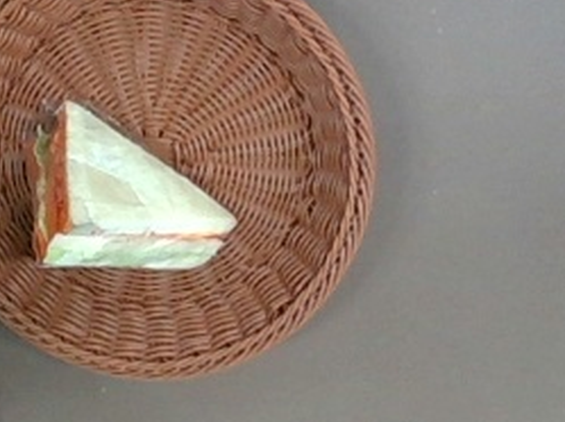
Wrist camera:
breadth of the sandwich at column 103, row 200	4.8 inches
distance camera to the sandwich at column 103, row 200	20.7 inches
